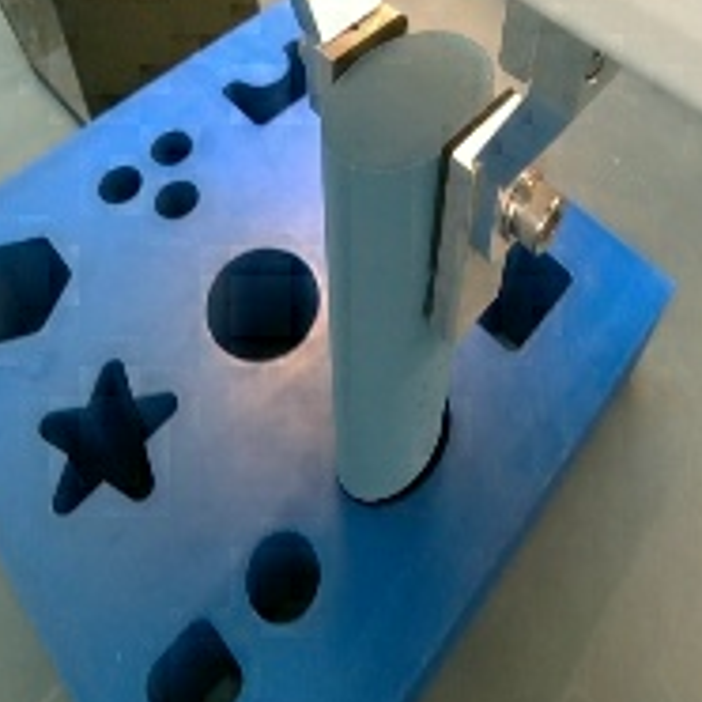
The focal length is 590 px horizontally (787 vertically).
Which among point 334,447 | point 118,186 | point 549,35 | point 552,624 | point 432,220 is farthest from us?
point 118,186

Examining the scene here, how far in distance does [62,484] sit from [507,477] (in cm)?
14.6

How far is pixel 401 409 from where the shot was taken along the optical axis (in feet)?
0.516

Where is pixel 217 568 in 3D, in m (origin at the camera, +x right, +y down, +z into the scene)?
(-0.041, 0.050, 0.180)

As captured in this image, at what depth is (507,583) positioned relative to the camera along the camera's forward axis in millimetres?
228

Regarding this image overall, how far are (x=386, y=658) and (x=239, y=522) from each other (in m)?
0.055

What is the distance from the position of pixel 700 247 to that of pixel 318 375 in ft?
0.745

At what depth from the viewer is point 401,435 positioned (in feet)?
0.542

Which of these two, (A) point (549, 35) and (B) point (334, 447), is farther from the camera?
(B) point (334, 447)

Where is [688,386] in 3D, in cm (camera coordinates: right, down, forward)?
(15.8, 1.3, 26.9)

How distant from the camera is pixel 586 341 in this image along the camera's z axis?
0.720 ft

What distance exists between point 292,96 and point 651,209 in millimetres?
202

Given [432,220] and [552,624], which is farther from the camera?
[552,624]

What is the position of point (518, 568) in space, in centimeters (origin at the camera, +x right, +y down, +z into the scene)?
(6.7, 6.5, 23.1)

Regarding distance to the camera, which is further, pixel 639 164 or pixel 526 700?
pixel 639 164

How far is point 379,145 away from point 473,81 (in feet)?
0.084

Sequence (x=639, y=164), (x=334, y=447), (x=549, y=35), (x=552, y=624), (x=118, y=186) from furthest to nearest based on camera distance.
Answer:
(x=639, y=164) → (x=118, y=186) → (x=552, y=624) → (x=334, y=447) → (x=549, y=35)

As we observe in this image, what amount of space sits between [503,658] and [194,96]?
23.1 centimetres

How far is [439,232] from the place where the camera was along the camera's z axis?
125 millimetres

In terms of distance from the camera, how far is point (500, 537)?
7.26 inches

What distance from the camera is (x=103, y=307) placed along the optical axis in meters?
0.226

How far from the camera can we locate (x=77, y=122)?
1.161ft

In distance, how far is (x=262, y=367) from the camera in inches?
8.40
